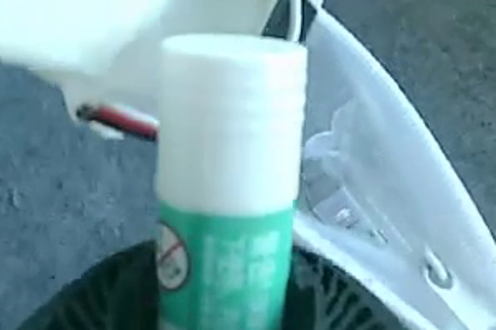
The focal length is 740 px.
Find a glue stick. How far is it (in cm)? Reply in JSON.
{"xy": [233, 88], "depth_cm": 10.2}
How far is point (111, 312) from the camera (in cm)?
10.7
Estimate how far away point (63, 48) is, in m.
0.10
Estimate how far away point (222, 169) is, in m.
0.10
